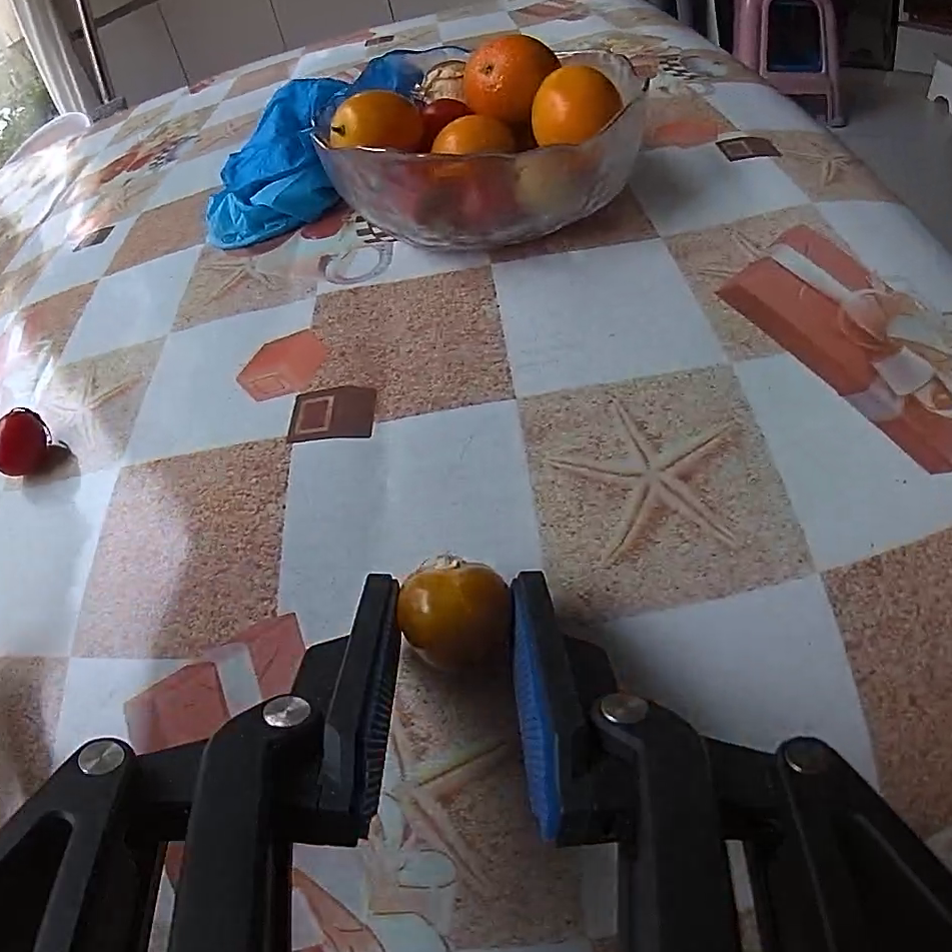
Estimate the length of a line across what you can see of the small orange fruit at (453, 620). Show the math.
Physical span ~ 2.1 cm
Opposite edges: (453, 556), (453, 669)
Span in pixels = 669 - 556 = 113 px
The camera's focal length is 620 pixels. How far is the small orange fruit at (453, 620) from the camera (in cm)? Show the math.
Depth = focal length * physical span / span in pixels = 620 * 2.1 / 113 = 11.5 cm
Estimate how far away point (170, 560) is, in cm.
15.3
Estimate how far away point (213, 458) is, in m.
0.174
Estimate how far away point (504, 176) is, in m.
0.170
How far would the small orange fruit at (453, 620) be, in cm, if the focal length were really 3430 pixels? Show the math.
Depth = focal length * physical span / span in pixels = 3430 * 2.1 / 113 = 63.7 cm
